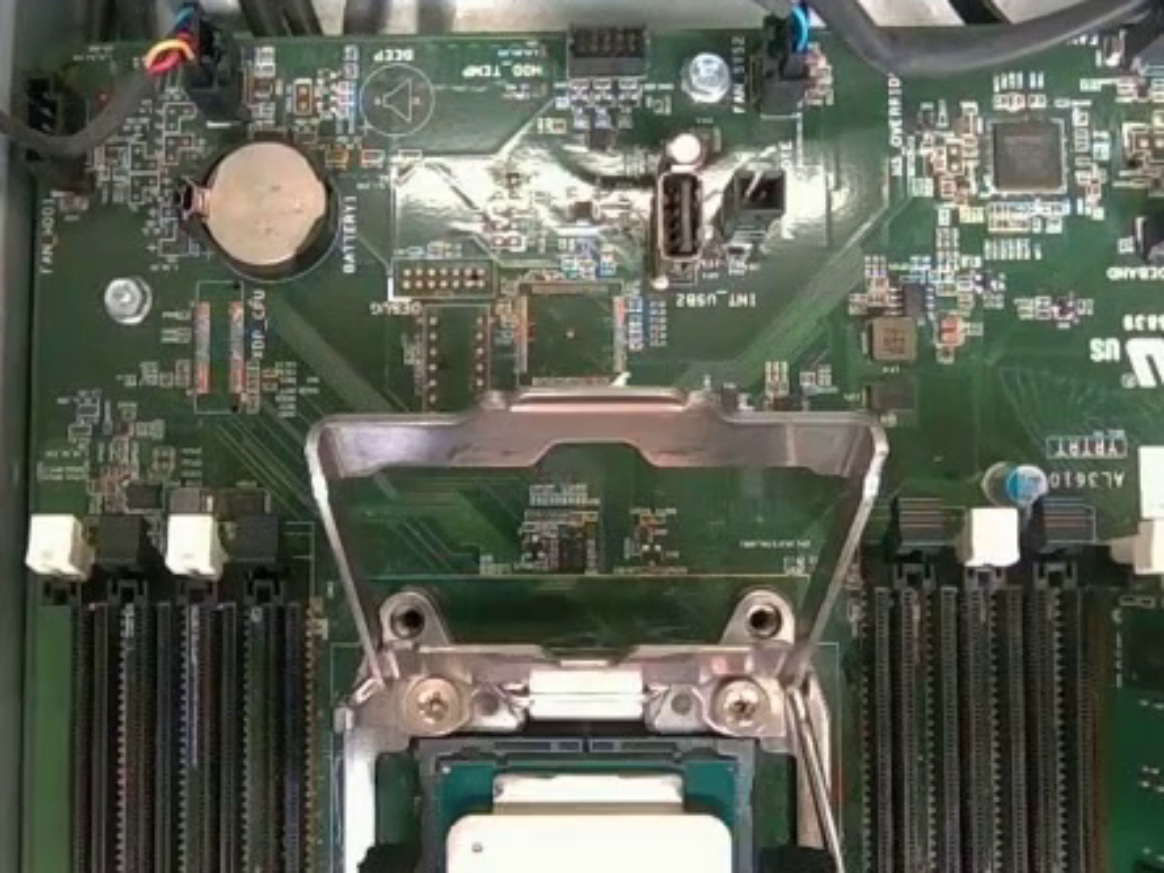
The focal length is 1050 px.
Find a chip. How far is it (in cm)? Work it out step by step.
Position in the image: (1026, 155)
Endpoints: (1028, 119), (1028, 192)
Size in pixels = 192 − 119 = 73 px
Real size ≈ 1.2 cm
Distance = focal length × real size ÷ size in pixels = 1050 × 1.2 ÷ 73 = 17.3 cm
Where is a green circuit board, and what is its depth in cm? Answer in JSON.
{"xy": [958, 284], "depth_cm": 16.6}
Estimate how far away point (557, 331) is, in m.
0.17
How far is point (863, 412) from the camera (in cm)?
16.3
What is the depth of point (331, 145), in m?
0.17
